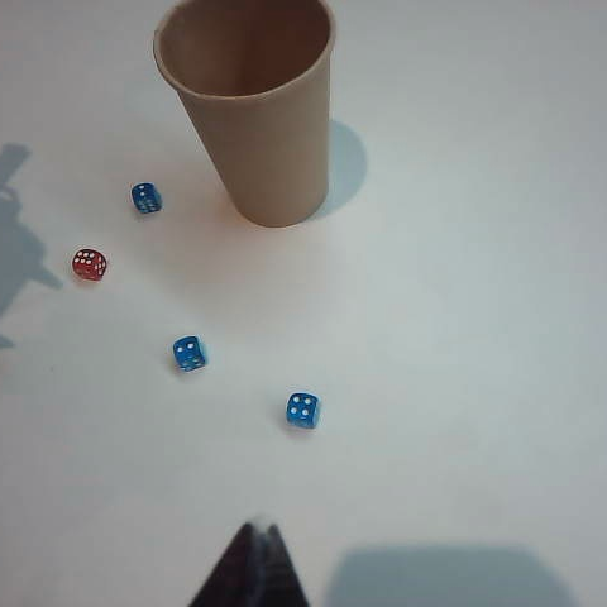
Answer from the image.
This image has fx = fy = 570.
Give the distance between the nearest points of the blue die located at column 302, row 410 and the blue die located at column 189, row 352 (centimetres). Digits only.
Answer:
4
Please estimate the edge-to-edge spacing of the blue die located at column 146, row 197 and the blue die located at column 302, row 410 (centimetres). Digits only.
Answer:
14
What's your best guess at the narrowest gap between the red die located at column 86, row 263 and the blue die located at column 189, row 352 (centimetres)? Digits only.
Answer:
6
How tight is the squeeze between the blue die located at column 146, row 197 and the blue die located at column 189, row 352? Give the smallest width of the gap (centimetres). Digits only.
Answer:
9
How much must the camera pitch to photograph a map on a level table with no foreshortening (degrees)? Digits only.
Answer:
30
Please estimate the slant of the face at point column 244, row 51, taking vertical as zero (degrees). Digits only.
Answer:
13
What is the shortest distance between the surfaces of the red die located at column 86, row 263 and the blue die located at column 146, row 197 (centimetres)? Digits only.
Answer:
3
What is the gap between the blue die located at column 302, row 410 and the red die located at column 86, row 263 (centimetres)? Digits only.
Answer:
12
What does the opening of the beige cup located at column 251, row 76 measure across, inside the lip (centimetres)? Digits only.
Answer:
7
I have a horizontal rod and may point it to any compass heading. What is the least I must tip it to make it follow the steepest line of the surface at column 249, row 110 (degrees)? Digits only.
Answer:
80
